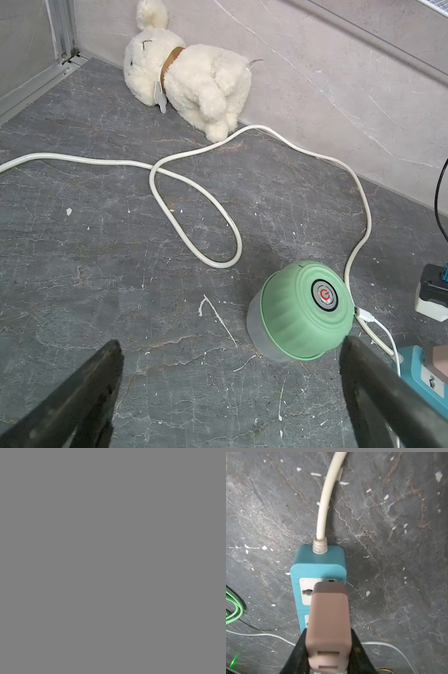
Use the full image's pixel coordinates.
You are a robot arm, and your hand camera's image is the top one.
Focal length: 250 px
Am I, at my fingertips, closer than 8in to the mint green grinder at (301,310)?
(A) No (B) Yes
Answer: (B)
